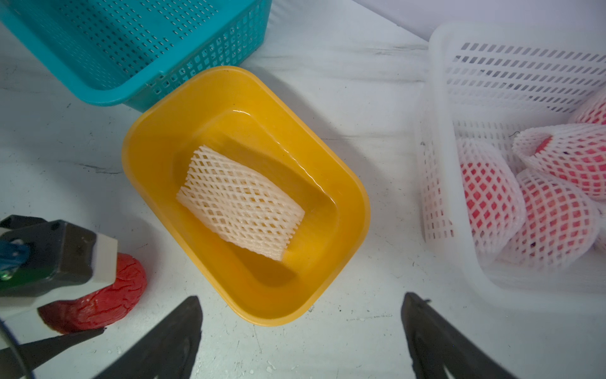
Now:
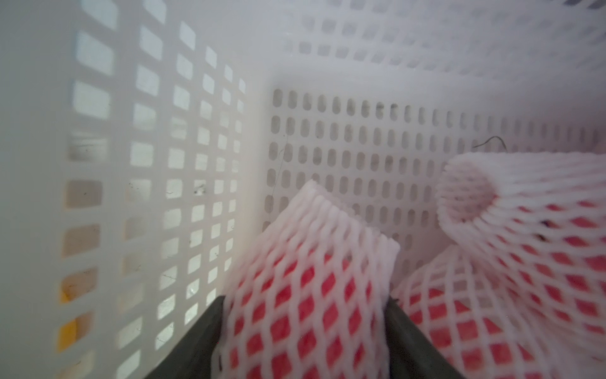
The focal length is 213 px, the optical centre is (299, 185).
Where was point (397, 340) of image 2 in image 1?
on the gripper
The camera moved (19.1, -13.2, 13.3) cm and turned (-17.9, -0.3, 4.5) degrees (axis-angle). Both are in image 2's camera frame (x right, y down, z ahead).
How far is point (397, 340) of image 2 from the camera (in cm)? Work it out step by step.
In image 1: it moves with the camera, so can't triangulate
Depth ≈ 6.1 cm
